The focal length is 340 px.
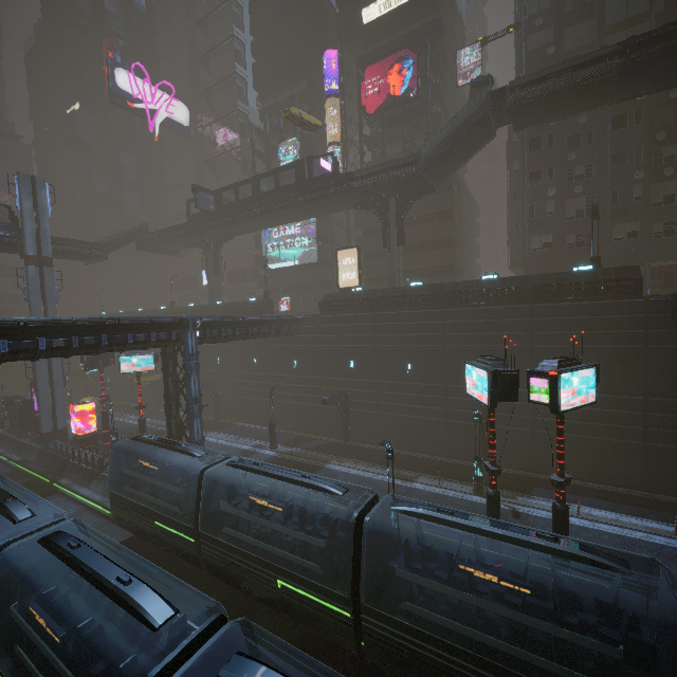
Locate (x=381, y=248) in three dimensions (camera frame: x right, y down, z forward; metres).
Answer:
(5.10, -10.77, 40.31)

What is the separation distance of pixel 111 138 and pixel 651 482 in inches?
4176

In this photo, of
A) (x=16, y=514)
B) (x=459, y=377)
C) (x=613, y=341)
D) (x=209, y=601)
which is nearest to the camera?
(x=16, y=514)

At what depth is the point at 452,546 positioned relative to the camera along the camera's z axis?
38.1ft

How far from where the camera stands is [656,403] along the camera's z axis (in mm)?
20406

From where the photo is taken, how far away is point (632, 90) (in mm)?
23047

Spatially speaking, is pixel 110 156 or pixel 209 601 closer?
pixel 209 601

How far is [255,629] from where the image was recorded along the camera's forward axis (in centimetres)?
1389

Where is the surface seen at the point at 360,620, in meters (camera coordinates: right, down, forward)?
(0.76, 9.88, 11.87)

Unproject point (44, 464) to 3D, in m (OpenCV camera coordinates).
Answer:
(-27.13, 11.68, 31.28)

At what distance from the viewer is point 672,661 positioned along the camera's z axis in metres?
8.20

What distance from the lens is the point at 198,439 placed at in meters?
23.4

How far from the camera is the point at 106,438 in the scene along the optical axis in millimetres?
31641

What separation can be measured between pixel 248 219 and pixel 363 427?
2601 centimetres

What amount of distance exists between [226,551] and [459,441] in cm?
1889

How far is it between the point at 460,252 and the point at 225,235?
29.1 metres

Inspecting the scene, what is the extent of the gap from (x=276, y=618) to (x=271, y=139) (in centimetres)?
5436

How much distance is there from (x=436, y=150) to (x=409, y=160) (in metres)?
2.16

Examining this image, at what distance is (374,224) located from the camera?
40.7 m

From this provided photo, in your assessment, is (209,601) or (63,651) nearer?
(63,651)

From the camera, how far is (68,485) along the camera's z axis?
26.1m

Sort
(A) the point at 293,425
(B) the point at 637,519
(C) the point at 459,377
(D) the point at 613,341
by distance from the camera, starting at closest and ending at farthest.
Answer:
1. (B) the point at 637,519
2. (D) the point at 613,341
3. (C) the point at 459,377
4. (A) the point at 293,425

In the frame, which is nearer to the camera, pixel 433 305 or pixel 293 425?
pixel 433 305
